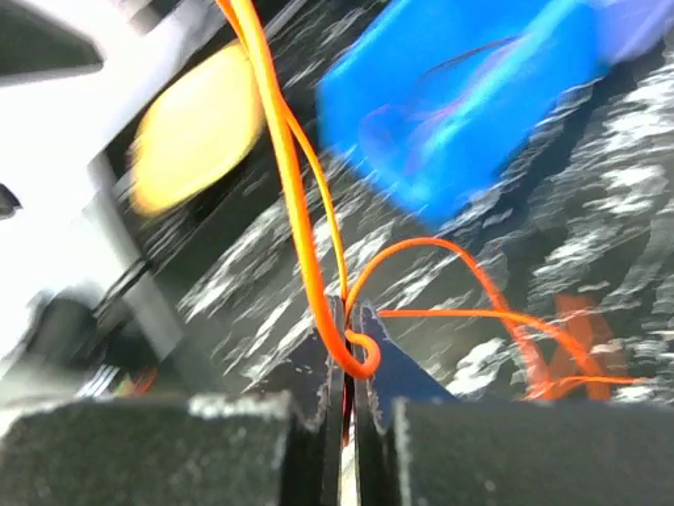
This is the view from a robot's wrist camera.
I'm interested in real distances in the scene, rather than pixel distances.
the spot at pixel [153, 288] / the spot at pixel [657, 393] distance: 546 mm.
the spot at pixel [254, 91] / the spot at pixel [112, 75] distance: 242 mm.
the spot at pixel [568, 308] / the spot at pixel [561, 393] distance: 67 mm.
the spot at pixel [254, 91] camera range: 595 mm.
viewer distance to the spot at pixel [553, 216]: 436 mm.
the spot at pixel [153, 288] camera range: 650 mm.
